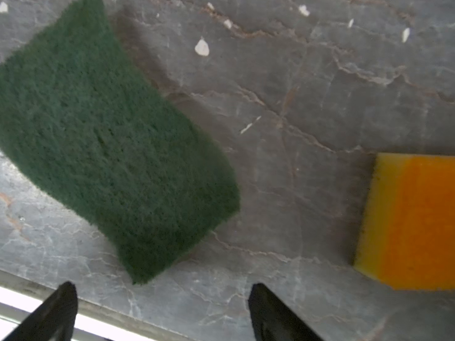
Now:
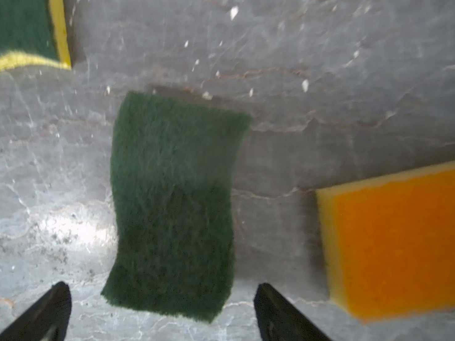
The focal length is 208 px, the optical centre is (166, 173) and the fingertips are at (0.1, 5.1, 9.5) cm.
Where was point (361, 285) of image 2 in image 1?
[401, 253]
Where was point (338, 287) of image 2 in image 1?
[371, 254]
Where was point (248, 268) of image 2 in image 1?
[287, 219]
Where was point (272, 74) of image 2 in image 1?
[379, 9]
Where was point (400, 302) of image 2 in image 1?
[429, 277]
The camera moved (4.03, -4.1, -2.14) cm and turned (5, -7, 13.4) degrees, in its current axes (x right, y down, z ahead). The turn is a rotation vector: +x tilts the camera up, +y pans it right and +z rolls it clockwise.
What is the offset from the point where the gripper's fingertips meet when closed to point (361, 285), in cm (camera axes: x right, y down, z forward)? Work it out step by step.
Same point in image 1: (401, 253)
Lens distortion: small
Corrected for the turn = (401, 253) rotated by (-5, 7, -13.4) degrees = (496, 218)
Disparity in x = 496 - 361 = 135 px
Pixels from centre = 496 - 166 = 330 px
Depth = (focal length * move right - pixels from centre * move ahead) / disparity = (208 * 4.03 - 330 * (-2.14)) / 135 = (838.24 - (-706.2)) / 135 = 1544.44 / 135 = 11.4 cm
Right of the camera: about 10.7 cm
Down from the camera: about 5.7 cm
Offset = (right, down, depth) - fingertips = (10.7, 5.7, 11.4) - (0.1, 5.1, 9.5) = (10.6, 0.6, 1.9) cm
Would closing now pinch that exact spot? no
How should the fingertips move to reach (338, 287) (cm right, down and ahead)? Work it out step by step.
Same point in image 1: (371, 254)
Lens distortion: small
Corrected for the turn = (371, 254) rotated by (-5, 7, -13.4) degrees = (455, 227)
Disparity in x = 455 - 338 = 117 px
Pixels from centre = 455 - 166 = 289 px
Depth = (focal length * move right - pixels from centre * move ahead) / disparity = (208 * 4.03 - 289 * (-2.14)) / 117 = (838.24 - (-618.46)) / 117 = 1456.7 / 117 = 12.5 cm
Right of the camera: about 10.4 cm
Down from the camera: about 6.4 cm
Offset = (right, down, depth) - fingertips = (10.4, 6.4, 12.5) - (0.1, 5.1, 9.5) = (10.3, 1.3, 3.0) cm
Would closing now pinch that exact spot? no
